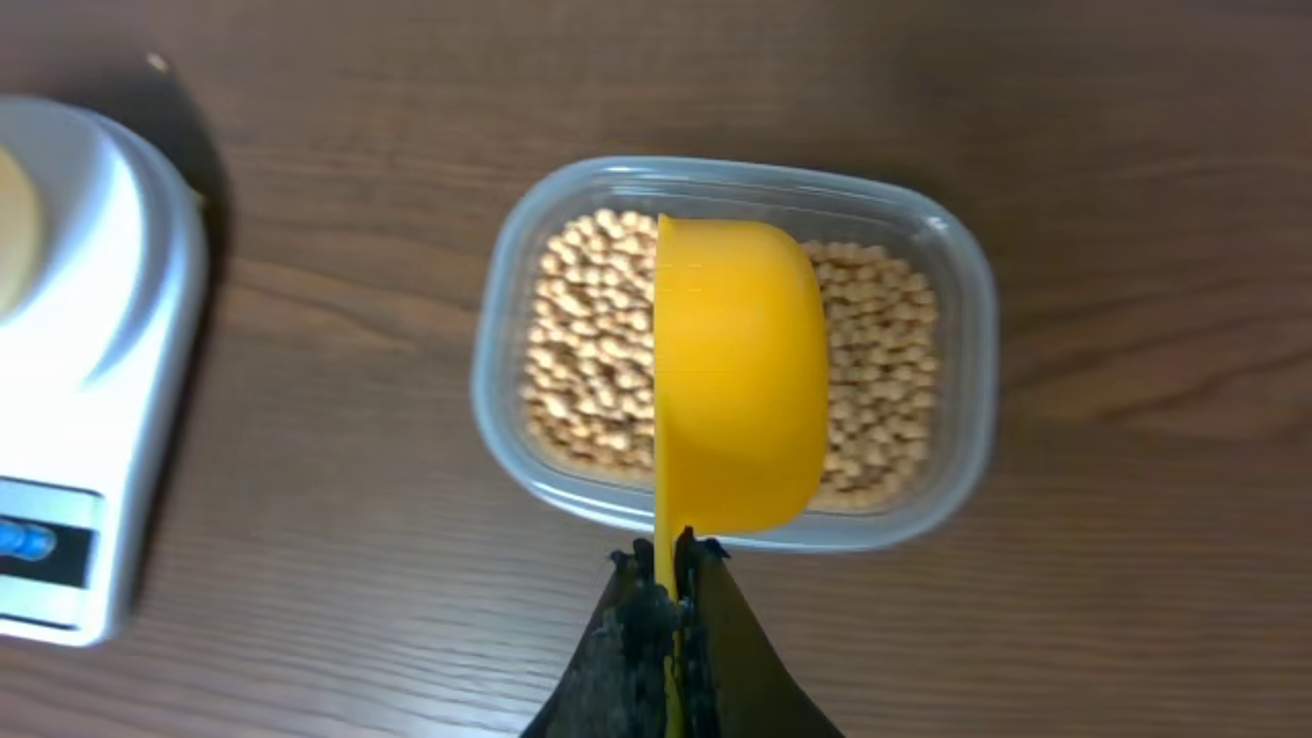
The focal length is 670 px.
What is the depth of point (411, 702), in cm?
26.5
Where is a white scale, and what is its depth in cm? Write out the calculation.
Location: (97, 331)
Opposite edges: (103, 117), (103, 638)
Apparent span = 638 - 117 = 521 px
Real span ≈ 21.6 cm
Distance from the camera = focal length * real span / apparent span = 670 * 21.6 / 521 = 27.8 cm
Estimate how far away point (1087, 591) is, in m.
0.26
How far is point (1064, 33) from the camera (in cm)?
30.0
